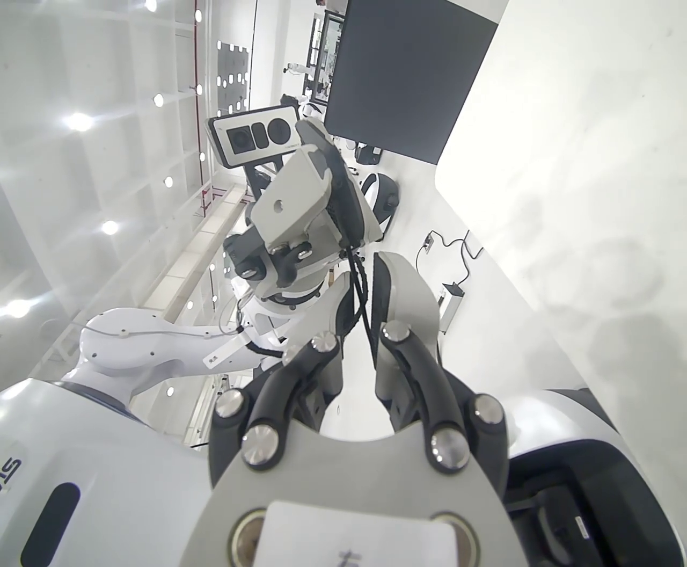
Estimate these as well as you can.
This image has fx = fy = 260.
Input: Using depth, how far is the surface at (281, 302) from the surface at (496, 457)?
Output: Close to 18.2 centimetres.
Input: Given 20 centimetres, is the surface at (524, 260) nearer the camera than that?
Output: Nope.
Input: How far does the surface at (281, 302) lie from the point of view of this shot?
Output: It's about 21.5 centimetres away.
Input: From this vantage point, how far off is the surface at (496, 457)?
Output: 5.7 centimetres or so.
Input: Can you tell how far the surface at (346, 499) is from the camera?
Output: Roughly 4.8 centimetres from the viewpoint.
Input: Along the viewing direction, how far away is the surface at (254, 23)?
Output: The camera is 428.2 centimetres from the surface at (254, 23).
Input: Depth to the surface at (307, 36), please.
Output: 436.9 centimetres, roughly.
